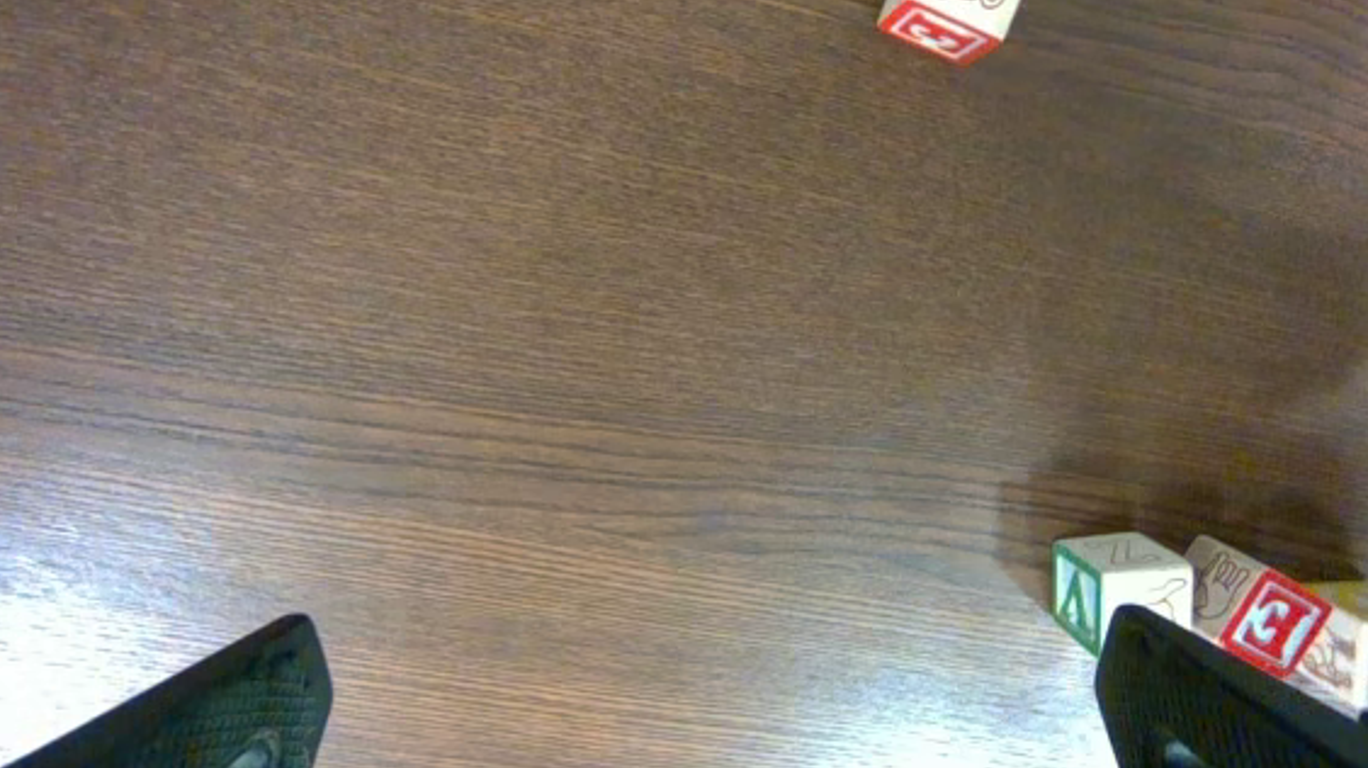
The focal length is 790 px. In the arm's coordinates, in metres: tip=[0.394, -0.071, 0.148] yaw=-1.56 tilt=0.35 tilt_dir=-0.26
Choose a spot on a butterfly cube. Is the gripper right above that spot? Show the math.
Butterfly cube: pixel (1114, 569)
Spot straight below the gripper: (667, 424)
Offset right in the picture ≈ 0.138 m
Offset up in the picture ≈ -0.042 m
Picture right, in the arm's axes = (cos(yaw), sin(yaw)) = (cos(-1.56), sin(-1.56)) = (0.011, -1.000)
Picture up, in the arm's axes = (-sin(yaw), cos(yaw)) = (1.000, 0.011)
Move = offset right × picture right + offset up × picture up = 0.138 × (0.011, -1.000) + (-0.042) × (1.000, 0.011) = (-0.040, -0.138) m
Target = tip + move = (0.394, -0.071) + (-0.040, -0.138) = (0.354, -0.209) m
Length of the move = √((-0.040)² + (-0.138)²) = 0.144 m
Lined up (within 0.02 m)? 0.144 ≥ 0.02, so no
